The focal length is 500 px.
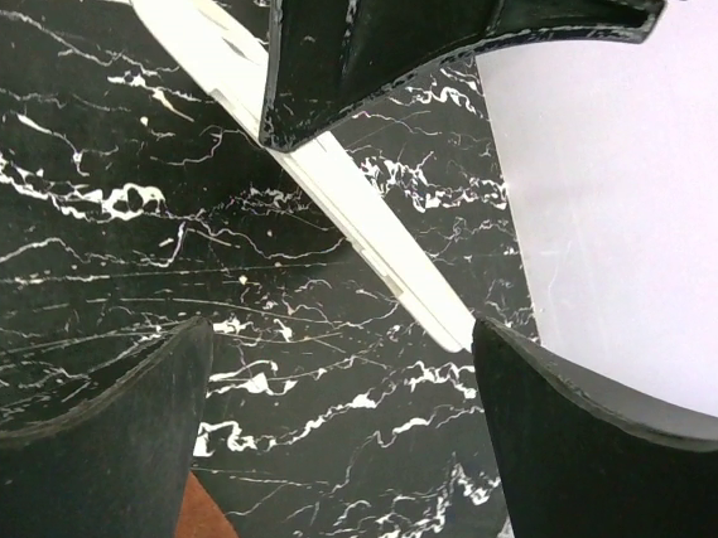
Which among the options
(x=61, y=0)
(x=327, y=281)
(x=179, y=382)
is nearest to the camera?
(x=179, y=382)

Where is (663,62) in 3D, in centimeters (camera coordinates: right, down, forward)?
(34.2, -23.3, 55.6)

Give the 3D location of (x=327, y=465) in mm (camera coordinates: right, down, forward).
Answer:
(-26, 160, 401)

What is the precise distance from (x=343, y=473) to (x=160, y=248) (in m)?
0.233

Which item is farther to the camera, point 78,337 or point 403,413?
point 403,413

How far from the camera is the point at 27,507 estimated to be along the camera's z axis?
0.201 feet

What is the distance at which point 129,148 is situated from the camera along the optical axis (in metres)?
0.341

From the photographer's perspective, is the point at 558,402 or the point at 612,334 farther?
the point at 612,334

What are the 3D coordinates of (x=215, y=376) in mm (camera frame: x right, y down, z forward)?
(-103, 76, 350)

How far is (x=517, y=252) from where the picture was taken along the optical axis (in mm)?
691

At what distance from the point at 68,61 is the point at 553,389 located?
14.41 inches

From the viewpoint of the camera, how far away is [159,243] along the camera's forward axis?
343mm

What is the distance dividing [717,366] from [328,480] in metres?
0.443

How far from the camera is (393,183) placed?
0.532 meters

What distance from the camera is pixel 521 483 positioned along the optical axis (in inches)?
4.26

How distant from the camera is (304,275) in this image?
0.424m

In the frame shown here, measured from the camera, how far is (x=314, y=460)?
1.290 feet

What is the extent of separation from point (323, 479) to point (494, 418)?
0.993ft

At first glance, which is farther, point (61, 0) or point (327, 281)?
point (327, 281)

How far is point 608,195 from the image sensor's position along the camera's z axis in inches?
23.95

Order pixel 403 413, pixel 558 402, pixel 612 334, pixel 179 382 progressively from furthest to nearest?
pixel 612 334, pixel 403 413, pixel 179 382, pixel 558 402

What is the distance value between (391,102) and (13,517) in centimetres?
55.3

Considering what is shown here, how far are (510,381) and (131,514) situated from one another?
8.3cm
